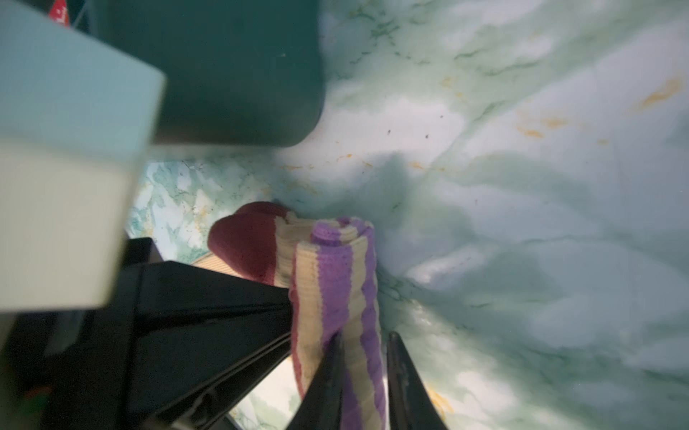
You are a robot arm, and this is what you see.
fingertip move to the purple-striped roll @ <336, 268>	Left by 0.008 m, up by 0.033 m and forward by 0.004 m
